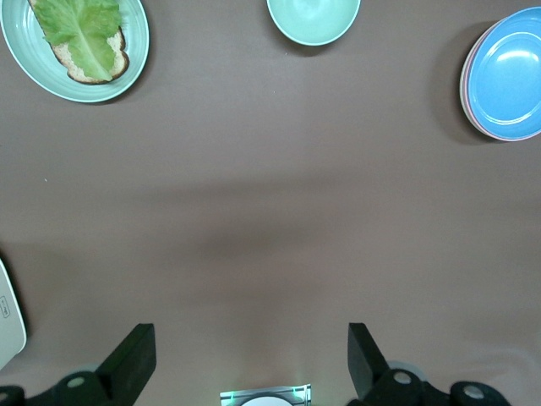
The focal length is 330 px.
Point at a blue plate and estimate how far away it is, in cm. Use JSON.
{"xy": [508, 73], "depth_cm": 54.6}
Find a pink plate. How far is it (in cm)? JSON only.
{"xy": [465, 89], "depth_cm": 53.5}
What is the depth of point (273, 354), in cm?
66.6
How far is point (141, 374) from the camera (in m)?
0.135
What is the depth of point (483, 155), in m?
0.592
